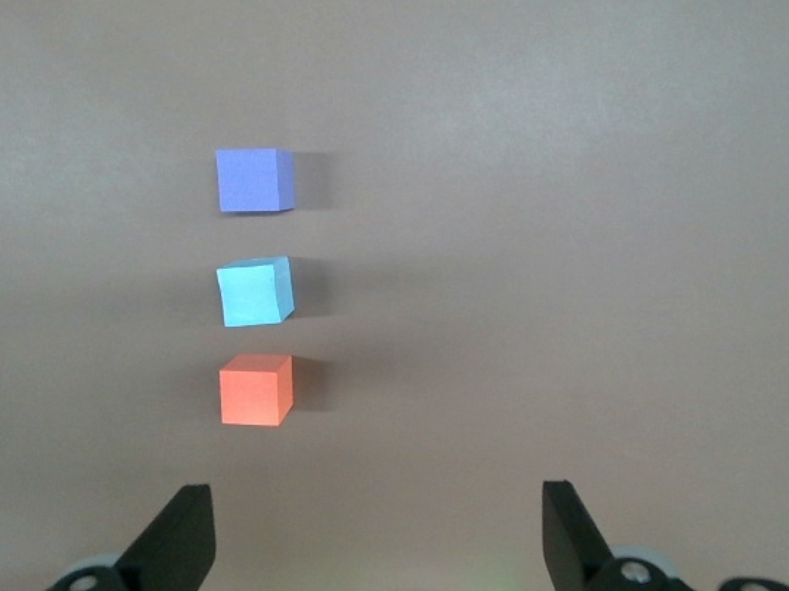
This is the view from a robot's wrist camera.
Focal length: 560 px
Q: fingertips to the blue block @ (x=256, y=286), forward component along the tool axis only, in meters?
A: 0.395
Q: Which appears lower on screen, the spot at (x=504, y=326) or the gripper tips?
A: the gripper tips
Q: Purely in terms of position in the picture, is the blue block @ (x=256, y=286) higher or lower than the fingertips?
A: higher
